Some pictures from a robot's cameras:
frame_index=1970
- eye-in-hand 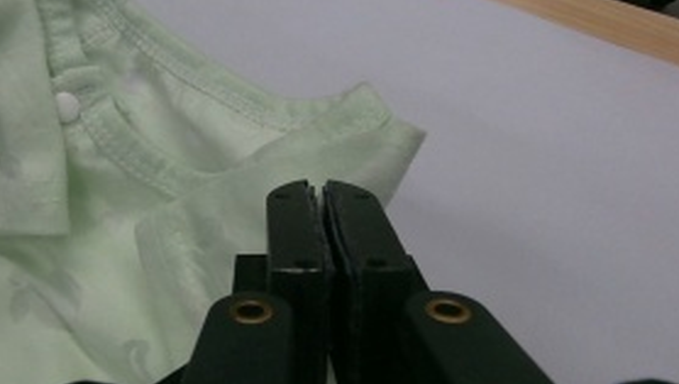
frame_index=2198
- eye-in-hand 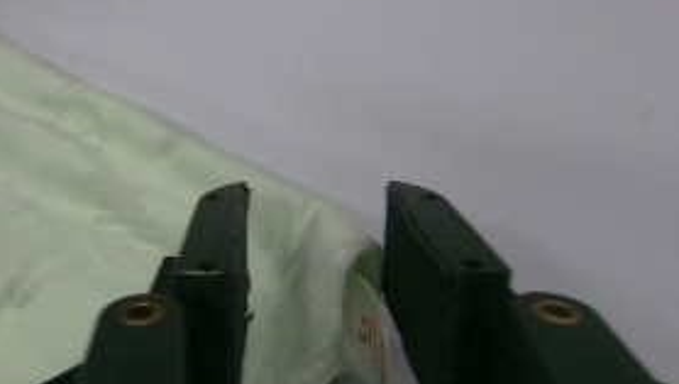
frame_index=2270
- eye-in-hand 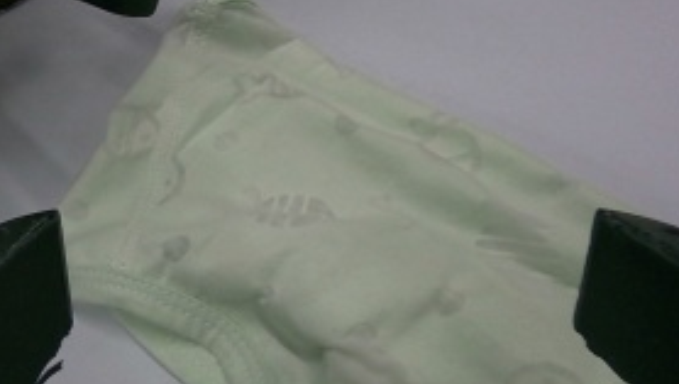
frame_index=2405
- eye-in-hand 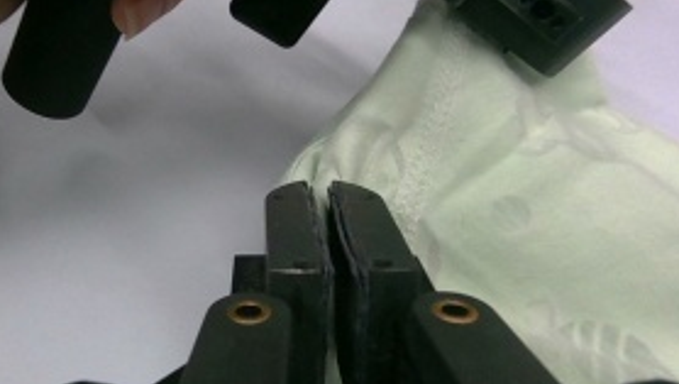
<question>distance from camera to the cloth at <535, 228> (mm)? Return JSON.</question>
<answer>{"estimate_mm": 131}</answer>
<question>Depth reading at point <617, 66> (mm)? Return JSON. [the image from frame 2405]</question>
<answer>{"estimate_mm": 190}</answer>
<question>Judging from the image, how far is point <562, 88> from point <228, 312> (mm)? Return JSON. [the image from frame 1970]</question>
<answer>{"estimate_mm": 253}</answer>
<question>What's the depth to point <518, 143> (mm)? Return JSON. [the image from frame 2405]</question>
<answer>{"estimate_mm": 137}</answer>
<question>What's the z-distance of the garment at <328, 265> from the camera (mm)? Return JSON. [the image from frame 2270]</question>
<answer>{"estimate_mm": 160}</answer>
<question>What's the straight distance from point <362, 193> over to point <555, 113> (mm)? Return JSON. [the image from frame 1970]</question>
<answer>{"estimate_mm": 198}</answer>
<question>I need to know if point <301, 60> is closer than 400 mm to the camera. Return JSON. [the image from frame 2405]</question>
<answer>{"estimate": true}</answer>
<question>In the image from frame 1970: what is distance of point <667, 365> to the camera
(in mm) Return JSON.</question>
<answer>{"estimate_mm": 184}</answer>
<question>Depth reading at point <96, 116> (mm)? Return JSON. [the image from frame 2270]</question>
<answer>{"estimate_mm": 215}</answer>
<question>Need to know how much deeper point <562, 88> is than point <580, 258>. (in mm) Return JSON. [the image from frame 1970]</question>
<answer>{"estimate_mm": 69}</answer>
